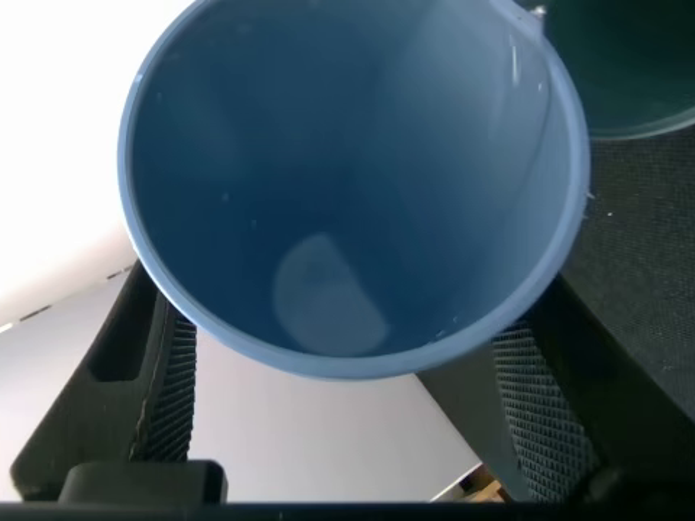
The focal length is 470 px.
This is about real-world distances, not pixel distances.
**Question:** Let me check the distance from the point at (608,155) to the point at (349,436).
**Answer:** 375 mm

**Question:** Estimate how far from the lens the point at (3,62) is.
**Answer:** 347 mm

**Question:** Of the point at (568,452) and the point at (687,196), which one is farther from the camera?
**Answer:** the point at (687,196)

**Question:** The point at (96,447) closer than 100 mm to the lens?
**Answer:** yes

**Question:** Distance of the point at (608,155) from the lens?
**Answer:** 205 mm

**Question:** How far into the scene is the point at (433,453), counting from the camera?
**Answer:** 480 mm

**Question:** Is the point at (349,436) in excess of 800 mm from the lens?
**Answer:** no

